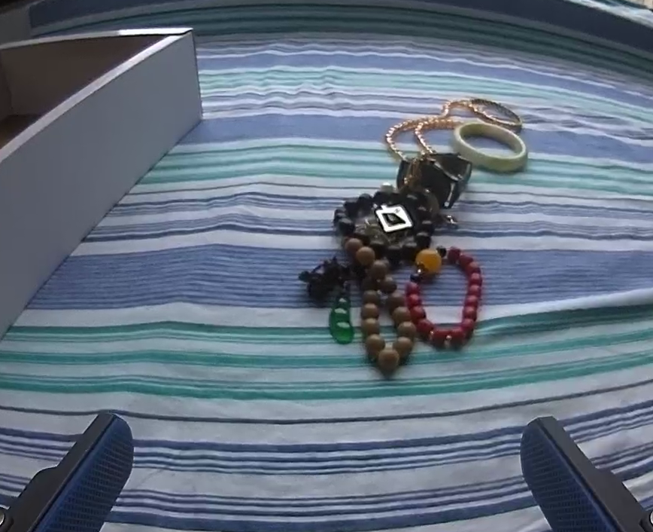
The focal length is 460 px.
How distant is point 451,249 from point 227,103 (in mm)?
307

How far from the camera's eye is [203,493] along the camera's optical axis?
0.196 m

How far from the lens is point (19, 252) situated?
257mm

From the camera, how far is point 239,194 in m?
0.359

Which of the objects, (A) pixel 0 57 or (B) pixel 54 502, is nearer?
(B) pixel 54 502

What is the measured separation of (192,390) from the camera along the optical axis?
23.6cm

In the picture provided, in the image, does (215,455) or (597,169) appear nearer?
(215,455)

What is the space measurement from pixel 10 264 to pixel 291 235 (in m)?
0.196

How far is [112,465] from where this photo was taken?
0.094m

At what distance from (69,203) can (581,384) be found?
36.1 cm

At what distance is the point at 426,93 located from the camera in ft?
1.709

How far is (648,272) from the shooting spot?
316mm

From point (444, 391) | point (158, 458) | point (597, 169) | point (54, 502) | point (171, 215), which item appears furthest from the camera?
point (597, 169)

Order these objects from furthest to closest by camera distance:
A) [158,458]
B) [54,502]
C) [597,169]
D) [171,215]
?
[597,169] → [171,215] → [158,458] → [54,502]

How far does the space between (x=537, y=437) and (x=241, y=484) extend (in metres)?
0.151

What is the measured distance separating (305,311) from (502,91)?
438 mm

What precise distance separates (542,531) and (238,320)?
0.206 m

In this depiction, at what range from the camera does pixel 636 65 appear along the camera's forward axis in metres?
0.688

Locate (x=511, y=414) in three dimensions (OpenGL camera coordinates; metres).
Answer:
(0.101, -0.080, -0.230)

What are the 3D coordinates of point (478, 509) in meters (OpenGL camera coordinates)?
(0.073, -0.116, -0.193)

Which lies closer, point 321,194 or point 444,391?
point 444,391

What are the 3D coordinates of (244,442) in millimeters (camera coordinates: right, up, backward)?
(-41, -87, -217)

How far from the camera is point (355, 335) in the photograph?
0.878ft
